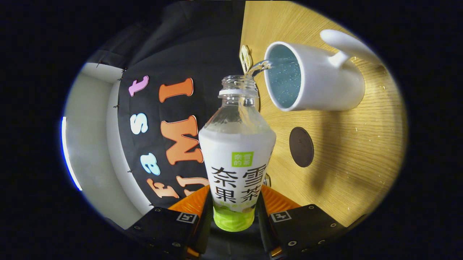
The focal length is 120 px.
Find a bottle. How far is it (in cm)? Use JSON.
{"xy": [237, 136], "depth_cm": 7.4}
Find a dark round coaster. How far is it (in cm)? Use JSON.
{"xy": [301, 144], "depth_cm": 28.7}
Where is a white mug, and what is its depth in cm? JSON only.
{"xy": [317, 83], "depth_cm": 7.8}
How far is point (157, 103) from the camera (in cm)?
76.3
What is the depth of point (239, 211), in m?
0.100
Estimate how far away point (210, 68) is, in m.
0.740
